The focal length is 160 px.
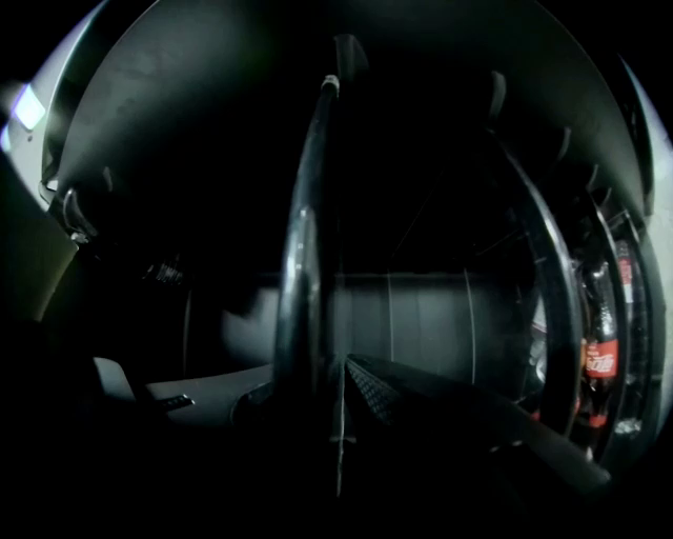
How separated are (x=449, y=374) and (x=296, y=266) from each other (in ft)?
0.927

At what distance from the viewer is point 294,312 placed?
0.064m

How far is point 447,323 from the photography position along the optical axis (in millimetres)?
216

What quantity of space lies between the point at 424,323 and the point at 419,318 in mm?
12

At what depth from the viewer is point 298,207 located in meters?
0.073

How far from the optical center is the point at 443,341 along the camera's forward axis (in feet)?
0.685

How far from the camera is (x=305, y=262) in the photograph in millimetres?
68

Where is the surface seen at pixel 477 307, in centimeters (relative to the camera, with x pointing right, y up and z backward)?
(24.1, -6.1, -21.3)

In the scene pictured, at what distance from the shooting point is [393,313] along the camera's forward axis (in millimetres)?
232

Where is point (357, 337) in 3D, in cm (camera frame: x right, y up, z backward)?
(3.1, -9.9, -22.7)

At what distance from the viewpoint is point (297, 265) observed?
0.221ft

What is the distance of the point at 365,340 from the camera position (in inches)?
8.88

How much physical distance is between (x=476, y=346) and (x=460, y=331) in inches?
1.74

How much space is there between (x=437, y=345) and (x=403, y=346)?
57mm

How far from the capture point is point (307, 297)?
0.067 metres

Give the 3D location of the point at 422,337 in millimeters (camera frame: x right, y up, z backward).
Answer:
(132, -100, -216)
